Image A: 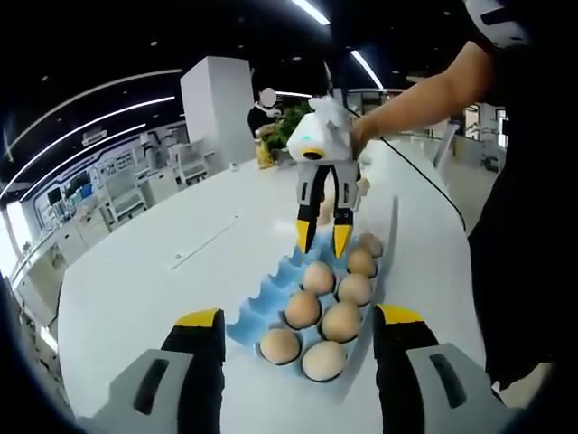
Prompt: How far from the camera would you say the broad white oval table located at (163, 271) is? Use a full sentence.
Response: From the viewpoint of this photo, the broad white oval table located at (163, 271) is 13.2 in away.

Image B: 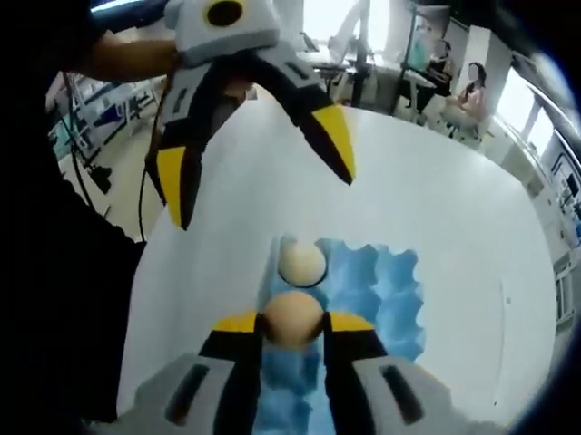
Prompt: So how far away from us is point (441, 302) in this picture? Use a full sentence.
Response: The distance from the camera to point (441, 302) is 6.5 in.

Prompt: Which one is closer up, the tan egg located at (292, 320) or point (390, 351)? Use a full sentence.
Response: Between the tan egg located at (292, 320) and point (390, 351), the one more in the foreground is the tan egg located at (292, 320).

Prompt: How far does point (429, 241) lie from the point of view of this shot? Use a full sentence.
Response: Point (429, 241) sits 8.4 in from the camera.

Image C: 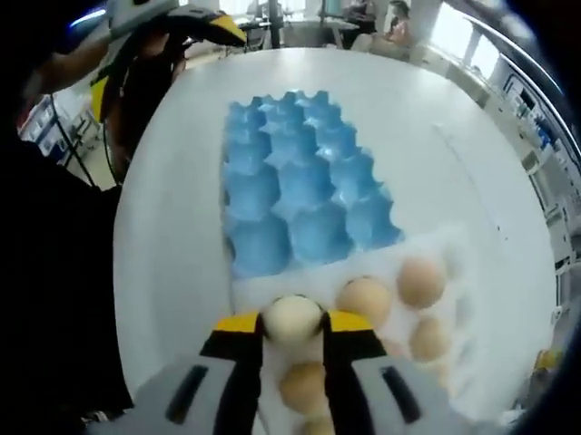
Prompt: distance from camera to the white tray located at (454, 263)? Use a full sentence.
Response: Measured from the camera, the white tray located at (454, 263) is 5.3 in away.

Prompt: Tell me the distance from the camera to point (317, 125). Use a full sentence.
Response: In camera coordinates, point (317, 125) has a depth of 7.2 in.

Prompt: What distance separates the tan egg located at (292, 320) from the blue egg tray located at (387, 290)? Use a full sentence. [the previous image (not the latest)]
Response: The blue egg tray located at (387, 290) lies at a distance from the tan egg located at (292, 320) of about 3.8 in.

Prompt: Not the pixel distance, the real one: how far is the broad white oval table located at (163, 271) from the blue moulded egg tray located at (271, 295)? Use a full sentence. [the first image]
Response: The broad white oval table located at (163, 271) and the blue moulded egg tray located at (271, 295) sit about 10.8 in from each other.

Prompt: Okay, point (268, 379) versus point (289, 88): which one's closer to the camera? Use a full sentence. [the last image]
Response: Of point (268, 379) and point (289, 88), the shallower in depth is point (268, 379).

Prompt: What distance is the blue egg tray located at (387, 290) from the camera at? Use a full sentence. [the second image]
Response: The depth of the blue egg tray located at (387, 290) is 5.8 in.

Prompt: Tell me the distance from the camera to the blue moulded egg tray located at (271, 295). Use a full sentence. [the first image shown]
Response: The distance between the lens and the blue moulded egg tray located at (271, 295) is 9.6 in.

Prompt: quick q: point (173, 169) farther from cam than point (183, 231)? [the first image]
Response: yes

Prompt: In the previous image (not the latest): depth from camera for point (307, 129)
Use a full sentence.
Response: The camera is separated from point (307, 129) by 4.1 in.

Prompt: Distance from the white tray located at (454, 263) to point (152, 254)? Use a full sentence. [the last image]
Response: Measured in 3D, the distance from point (152, 254) to the white tray located at (454, 263) is 12.4 in.

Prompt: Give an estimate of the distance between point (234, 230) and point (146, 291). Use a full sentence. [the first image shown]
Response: Taking depth into account, point (234, 230) and point (146, 291) are 10.2 in apart.

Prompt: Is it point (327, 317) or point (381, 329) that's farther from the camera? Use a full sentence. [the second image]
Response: Between point (327, 317) and point (381, 329), the one lying at greater depth is point (381, 329).

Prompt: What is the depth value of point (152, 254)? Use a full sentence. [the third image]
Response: Looking through the camera, point (152, 254) is about 6.6 in away.

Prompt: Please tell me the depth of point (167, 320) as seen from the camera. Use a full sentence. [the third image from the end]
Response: The depth of point (167, 320) is 9.0 in.

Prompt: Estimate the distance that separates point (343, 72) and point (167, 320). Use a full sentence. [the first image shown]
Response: Measured in 3D, the distance from point (343, 72) to point (167, 320) is 209.7 in.

